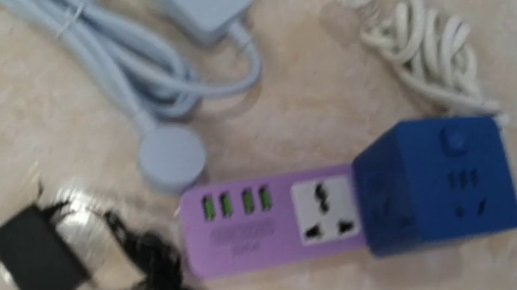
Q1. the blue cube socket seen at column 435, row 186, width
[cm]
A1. About 7.8cm.

